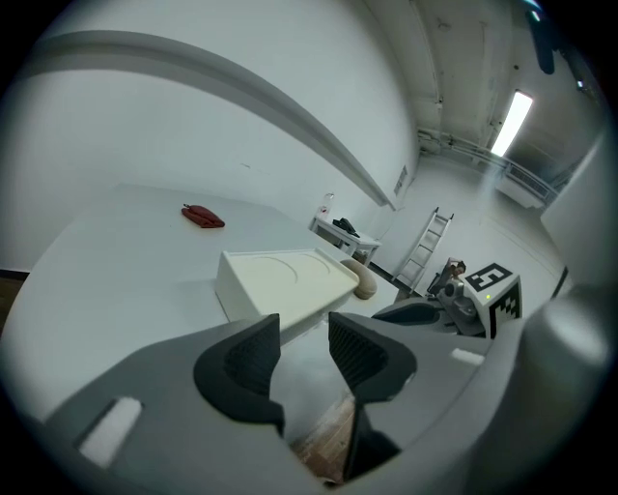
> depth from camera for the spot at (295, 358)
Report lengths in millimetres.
~176 millimetres
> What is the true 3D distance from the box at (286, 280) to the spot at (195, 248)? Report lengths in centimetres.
~25.2 centimetres
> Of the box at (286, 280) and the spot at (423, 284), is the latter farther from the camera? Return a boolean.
true
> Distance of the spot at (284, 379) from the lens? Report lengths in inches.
~5.6 inches
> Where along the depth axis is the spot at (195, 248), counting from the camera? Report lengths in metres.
~0.296 metres
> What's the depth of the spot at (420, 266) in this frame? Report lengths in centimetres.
~268.4 centimetres
